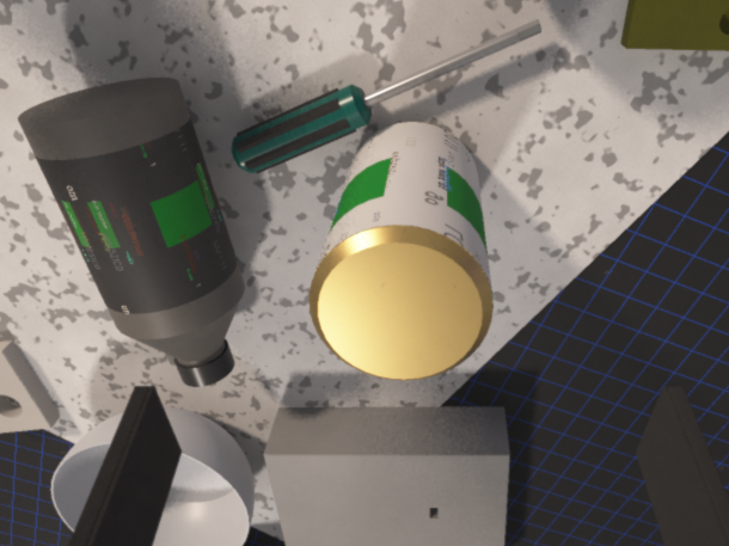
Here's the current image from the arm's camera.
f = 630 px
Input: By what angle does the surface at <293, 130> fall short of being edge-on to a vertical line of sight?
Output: 82°
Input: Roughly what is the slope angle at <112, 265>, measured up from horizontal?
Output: 10°
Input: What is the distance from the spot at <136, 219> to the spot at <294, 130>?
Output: 80 millimeters
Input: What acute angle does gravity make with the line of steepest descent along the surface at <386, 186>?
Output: 0°
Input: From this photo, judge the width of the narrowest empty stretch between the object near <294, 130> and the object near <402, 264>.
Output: 6 millimeters
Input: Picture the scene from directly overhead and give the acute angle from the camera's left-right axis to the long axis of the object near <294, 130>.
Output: 26°
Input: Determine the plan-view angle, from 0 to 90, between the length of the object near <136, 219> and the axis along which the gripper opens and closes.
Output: 82°
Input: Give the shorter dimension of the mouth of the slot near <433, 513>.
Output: 5 millimeters
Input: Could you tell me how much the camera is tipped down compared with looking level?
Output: 59°
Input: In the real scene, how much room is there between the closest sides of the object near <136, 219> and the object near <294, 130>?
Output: 13 millimeters
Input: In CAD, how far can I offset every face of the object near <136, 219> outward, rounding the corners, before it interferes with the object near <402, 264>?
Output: 60 millimeters
